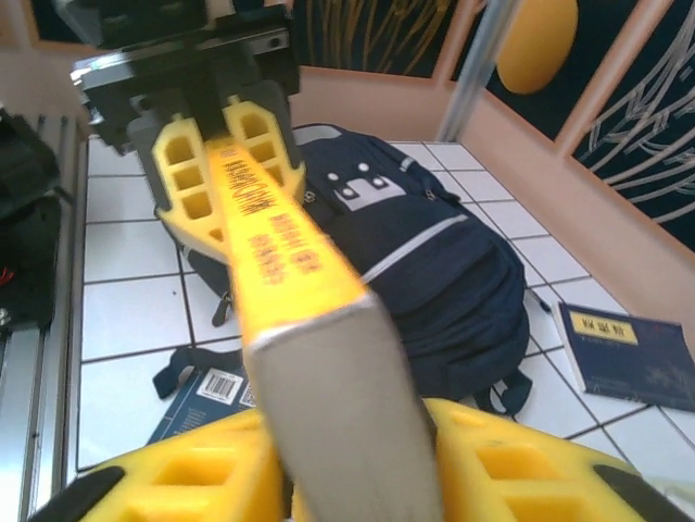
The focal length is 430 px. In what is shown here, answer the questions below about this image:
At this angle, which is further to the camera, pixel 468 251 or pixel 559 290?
pixel 559 290

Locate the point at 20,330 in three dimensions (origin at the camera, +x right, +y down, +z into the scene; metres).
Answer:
(-0.306, 0.060, 0.397)

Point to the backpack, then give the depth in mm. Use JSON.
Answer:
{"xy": [434, 261], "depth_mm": 459}

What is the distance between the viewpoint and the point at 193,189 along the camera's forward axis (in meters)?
0.179

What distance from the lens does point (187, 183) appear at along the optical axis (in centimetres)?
18.1

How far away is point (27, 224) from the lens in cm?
41.4

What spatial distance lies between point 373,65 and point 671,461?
73.6cm

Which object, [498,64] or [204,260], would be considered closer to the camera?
[204,260]

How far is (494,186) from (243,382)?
62.5 cm

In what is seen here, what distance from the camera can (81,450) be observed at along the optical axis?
337mm

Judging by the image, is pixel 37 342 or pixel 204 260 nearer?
pixel 37 342

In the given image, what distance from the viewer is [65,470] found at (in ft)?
1.070

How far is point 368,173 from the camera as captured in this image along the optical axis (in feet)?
2.033

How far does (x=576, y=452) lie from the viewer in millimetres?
67

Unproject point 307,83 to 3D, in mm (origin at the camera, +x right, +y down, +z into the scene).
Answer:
(-70, -326, 765)

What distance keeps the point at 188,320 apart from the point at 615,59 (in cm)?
70.3

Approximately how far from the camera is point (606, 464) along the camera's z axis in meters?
0.063

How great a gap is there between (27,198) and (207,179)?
0.305 metres
